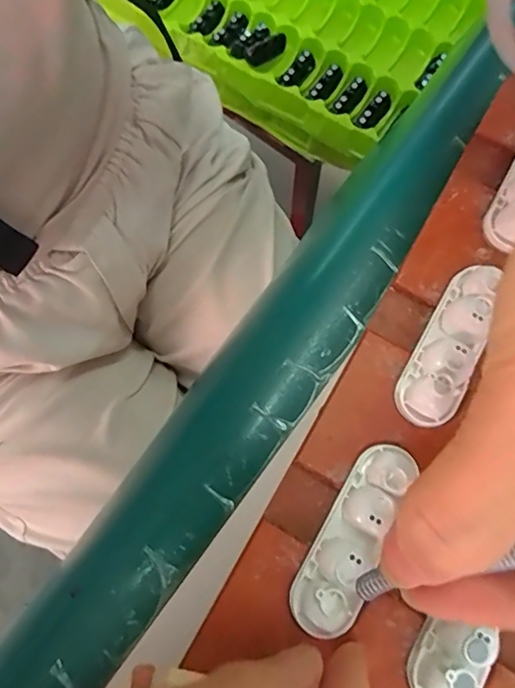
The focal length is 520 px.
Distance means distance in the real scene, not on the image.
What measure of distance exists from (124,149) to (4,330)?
144 mm

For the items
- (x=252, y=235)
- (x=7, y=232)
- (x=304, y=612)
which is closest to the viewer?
(x=304, y=612)

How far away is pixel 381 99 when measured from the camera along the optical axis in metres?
0.561

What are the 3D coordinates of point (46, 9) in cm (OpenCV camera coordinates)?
(-8.7, -13.7, 21.7)

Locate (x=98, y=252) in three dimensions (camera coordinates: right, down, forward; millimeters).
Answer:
(-102, -59, 338)

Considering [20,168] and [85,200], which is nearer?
[20,168]

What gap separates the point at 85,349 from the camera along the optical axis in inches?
14.06

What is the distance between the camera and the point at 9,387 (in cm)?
35.9

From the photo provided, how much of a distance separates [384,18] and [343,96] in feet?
0.392

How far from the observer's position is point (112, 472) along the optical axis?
12.84 inches

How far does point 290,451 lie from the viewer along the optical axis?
0.626 feet

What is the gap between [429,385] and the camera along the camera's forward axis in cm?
16.9

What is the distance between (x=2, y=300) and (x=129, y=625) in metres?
0.227

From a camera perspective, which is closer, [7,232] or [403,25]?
[7,232]

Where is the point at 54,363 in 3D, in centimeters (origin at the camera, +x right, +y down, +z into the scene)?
(-13.6, 1.3, 34.7)

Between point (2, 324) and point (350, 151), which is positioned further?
point (350, 151)

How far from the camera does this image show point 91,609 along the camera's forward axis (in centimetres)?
17.7

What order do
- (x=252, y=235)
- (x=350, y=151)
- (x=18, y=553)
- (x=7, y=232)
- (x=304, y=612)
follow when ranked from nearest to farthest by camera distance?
1. (x=304, y=612)
2. (x=7, y=232)
3. (x=252, y=235)
4. (x=350, y=151)
5. (x=18, y=553)

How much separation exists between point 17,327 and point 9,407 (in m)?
0.061

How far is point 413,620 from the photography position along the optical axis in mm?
159

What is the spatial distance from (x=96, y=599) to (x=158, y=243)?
0.250 meters

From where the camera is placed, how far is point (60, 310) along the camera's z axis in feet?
1.114
